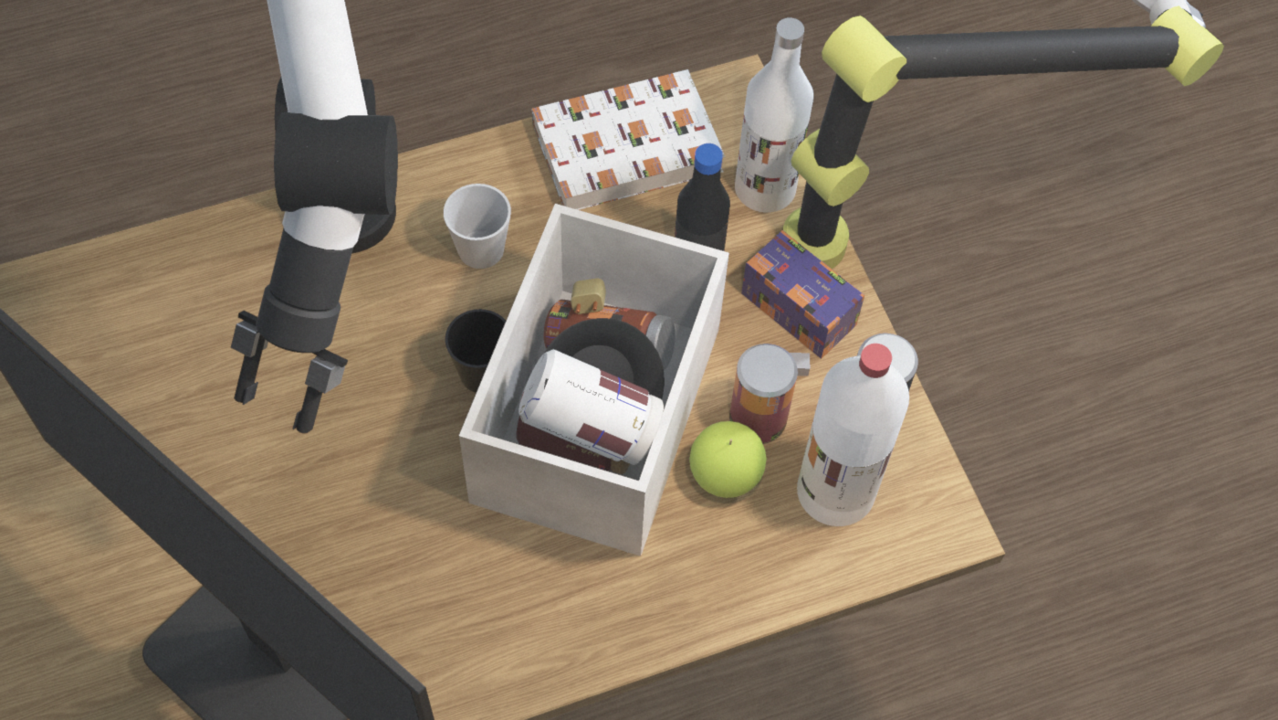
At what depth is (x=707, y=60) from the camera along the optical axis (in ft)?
10.56

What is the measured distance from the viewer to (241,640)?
5.997 feet

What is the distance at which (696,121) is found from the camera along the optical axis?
213.7 centimetres

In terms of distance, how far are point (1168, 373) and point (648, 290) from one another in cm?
129.3

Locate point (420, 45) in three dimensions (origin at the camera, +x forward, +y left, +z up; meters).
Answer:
(3.219, 0.406, 0.585)

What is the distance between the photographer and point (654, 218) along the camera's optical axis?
2.11 m

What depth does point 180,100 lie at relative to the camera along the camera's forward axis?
3144 mm

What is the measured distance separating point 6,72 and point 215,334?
4.650 feet

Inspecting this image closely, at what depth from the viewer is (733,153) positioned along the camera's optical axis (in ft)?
7.07

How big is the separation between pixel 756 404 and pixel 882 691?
92.7 cm

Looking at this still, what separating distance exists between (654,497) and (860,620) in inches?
36.93

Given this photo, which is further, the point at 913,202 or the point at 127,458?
the point at 913,202

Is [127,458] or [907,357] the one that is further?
[907,357]

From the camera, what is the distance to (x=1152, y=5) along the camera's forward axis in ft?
6.63

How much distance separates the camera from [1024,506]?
9.190 ft

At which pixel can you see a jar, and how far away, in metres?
(591, 407), 1.754 metres

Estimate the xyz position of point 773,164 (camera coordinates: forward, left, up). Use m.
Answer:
(2.025, -0.157, 0.229)

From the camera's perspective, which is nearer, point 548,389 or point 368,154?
point 368,154
